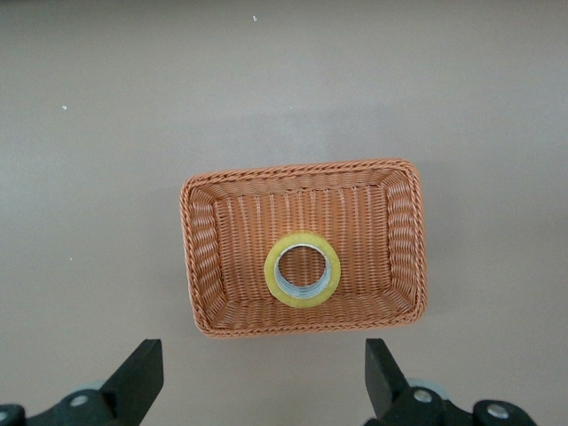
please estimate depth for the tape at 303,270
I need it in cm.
55.0 cm.

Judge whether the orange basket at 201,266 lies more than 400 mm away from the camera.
Yep.

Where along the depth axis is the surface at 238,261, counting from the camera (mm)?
550 mm.

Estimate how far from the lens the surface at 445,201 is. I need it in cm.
54.6 cm.

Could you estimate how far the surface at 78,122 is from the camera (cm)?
54.4 cm.

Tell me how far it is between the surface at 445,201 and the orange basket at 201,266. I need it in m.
0.391 m.

